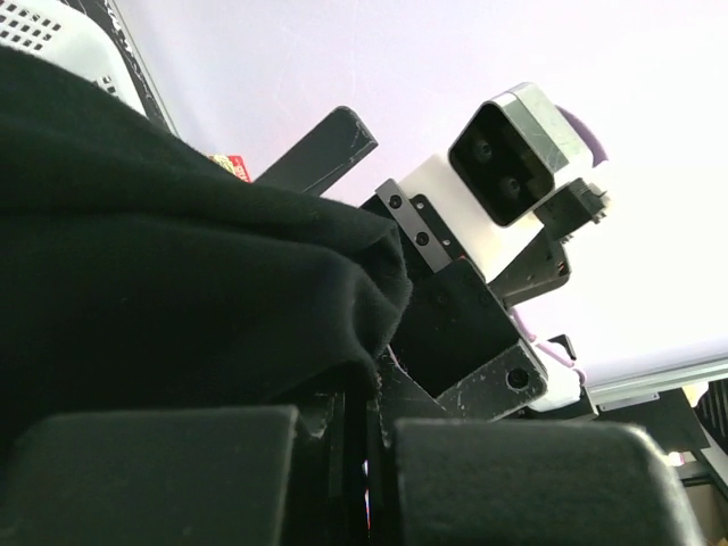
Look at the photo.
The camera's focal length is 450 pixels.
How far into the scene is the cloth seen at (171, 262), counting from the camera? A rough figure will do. 92 mm.
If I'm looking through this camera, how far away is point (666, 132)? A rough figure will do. 641 mm.
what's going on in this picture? a gripper's dark jaws are at the bottom edge by a piece of dark fabric, with black and white mechanical parts on a pale surface behind it.
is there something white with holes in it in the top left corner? yes, part of a white perforated object shows there.
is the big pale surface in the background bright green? no, it's a whitish, slightly lavender color.
